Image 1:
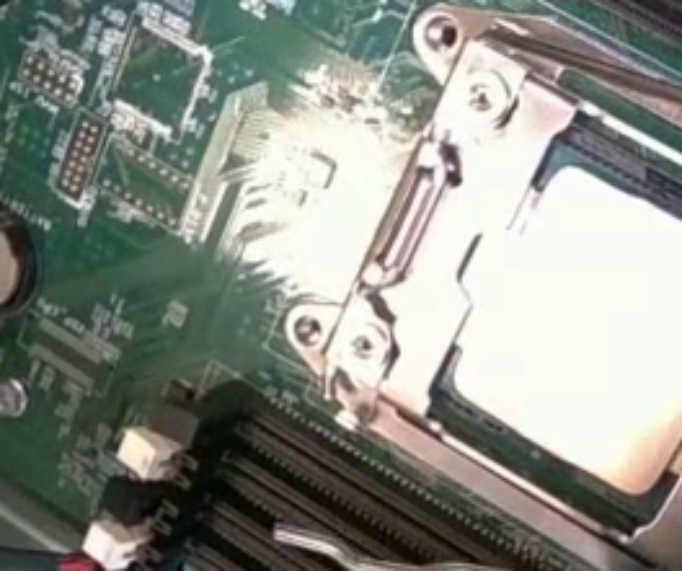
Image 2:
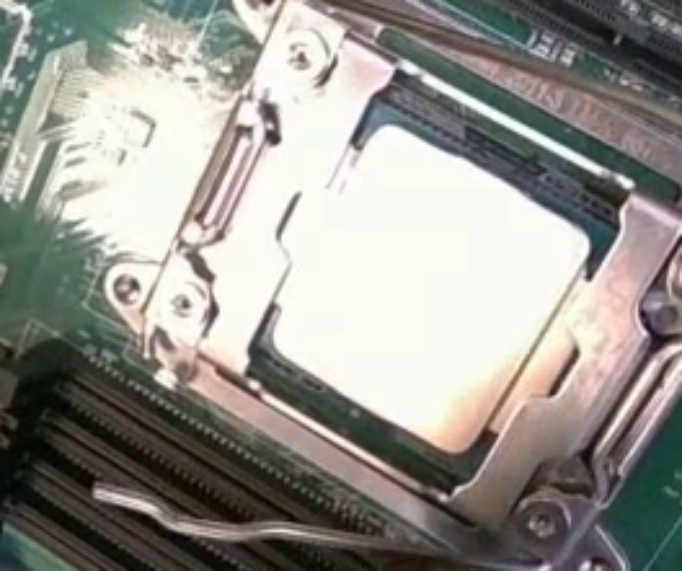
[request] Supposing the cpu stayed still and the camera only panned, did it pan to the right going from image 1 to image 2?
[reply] yes
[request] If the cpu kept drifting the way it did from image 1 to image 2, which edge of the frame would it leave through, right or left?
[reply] left
